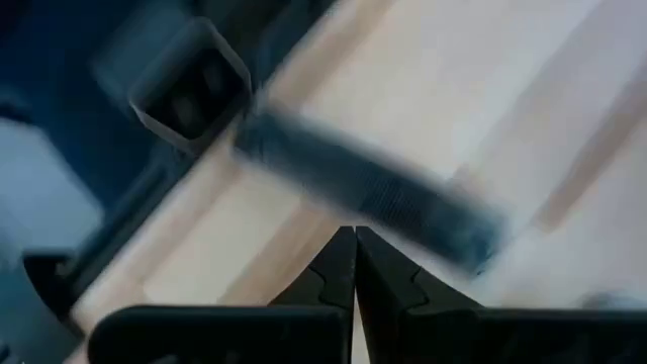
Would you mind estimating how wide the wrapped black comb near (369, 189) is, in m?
0.024 m.

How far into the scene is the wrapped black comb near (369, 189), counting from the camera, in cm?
14.6 cm.

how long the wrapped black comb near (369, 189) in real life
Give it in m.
0.128 m.

